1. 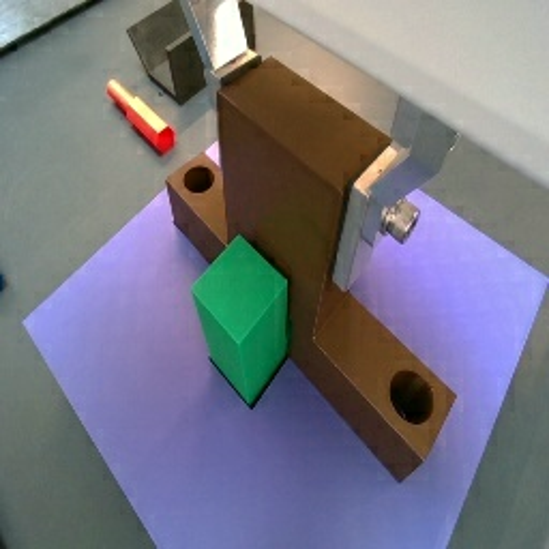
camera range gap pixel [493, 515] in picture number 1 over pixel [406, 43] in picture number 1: 13.6 cm.
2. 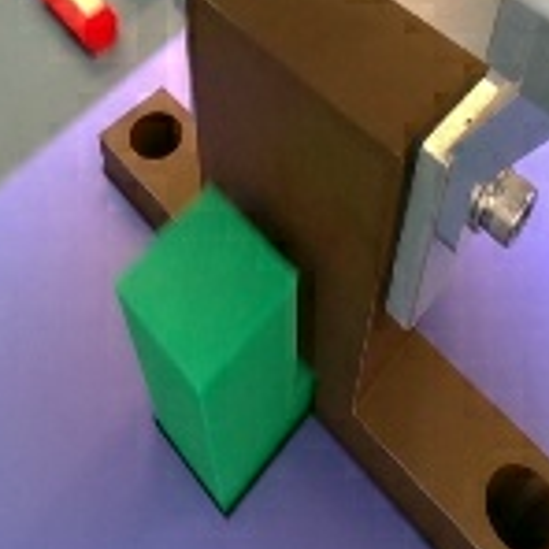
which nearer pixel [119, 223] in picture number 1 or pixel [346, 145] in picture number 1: Pixel [346, 145] in picture number 1.
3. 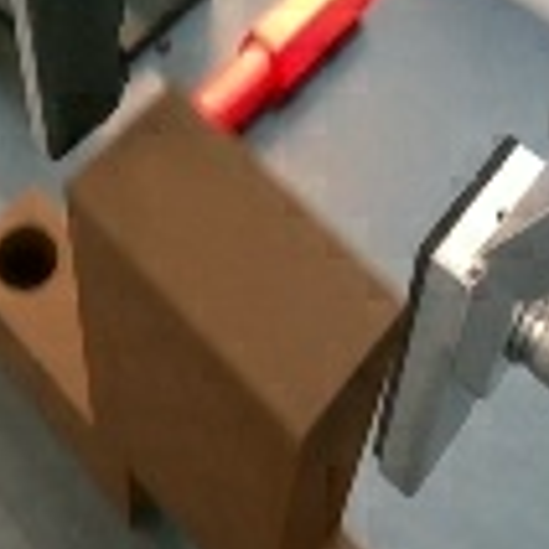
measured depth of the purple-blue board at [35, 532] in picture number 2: 16.1 cm.
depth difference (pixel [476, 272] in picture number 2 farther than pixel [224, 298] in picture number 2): 6.9 cm.
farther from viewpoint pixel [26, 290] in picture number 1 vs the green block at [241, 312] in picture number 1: Pixel [26, 290] in picture number 1.
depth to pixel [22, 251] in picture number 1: 29.3 cm.
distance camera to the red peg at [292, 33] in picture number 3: 30.3 cm.
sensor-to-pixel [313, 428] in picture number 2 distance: 17.4 cm.
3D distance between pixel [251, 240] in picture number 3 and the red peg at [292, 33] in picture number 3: 16.3 cm.
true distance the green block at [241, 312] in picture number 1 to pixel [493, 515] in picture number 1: 18.5 cm.
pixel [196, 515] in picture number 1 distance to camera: 15.6 cm.
